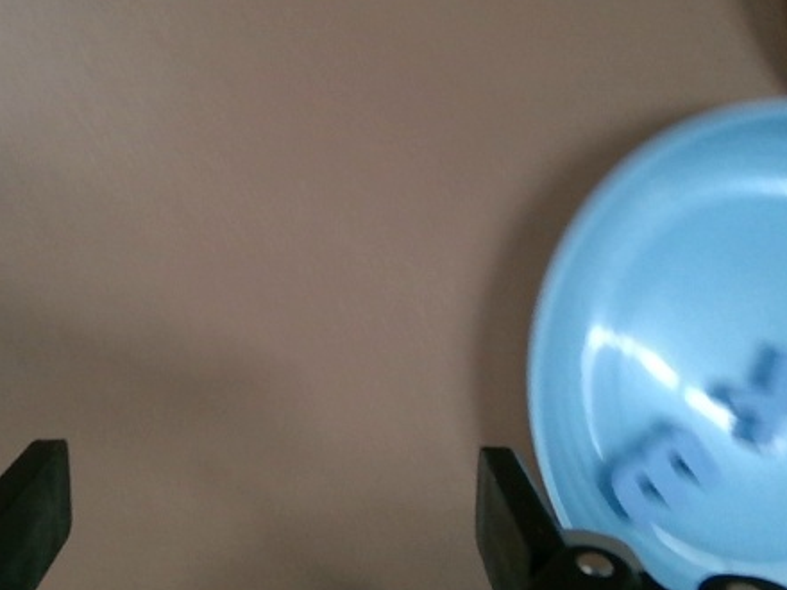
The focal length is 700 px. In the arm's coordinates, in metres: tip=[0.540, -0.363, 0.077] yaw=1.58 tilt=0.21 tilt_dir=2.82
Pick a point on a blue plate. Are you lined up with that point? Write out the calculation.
Blue plate: pixel (709, 365)
Going straight down, the gripper lands at: (274, 418)
Error right in the image ≈ 0.158 m
Error up in the image ≈ 0.016 m
Image right, in the arm's axes = (cos(yaw), sin(yaw)) = (cos(1.58), sin(1.58)) = (-0.009, 1.000)
Image up, in the arm's axes = (-sin(yaw), cos(yaw)) = (-1.000, -0.009)
Move = error right * image right + error up * image up = 0.158 * (-0.009, 1.000) + 0.016 * (-1.000, -0.009) = (-0.017, 0.158) m
Target = tip + move = (0.540, -0.363) + (-0.017, 0.158) = (0.523, -0.205) m
Length of the move = sqrt((-0.017)^2 + 0.158^2) = 0.159 m
Lined up (within 0.02 m)? 0.159 >= 0.02, so no
